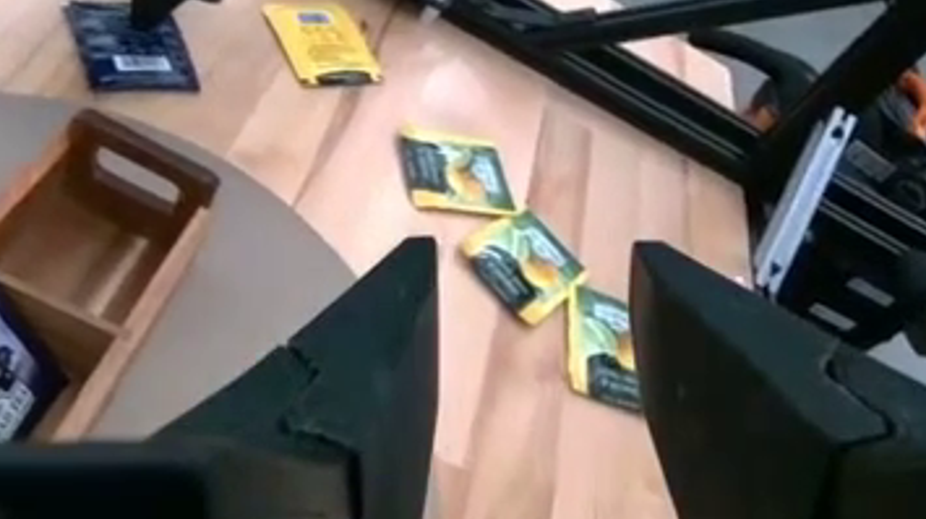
Left or right of the gripper: the dark blue tea packet at (136, 61)? -> Left.
Compute the lateral displacement of the wooden tray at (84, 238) from the center of the fingertips. -> Left 186 mm.
What is the projected distance from the fingertips to the dark blue tea packet at (136, 61) along the approach direction? -> 377 mm.
If the end effector travels 500 mm straight along where it's pointed, does it stop short of the wooden tray? (Y/N) -> N.
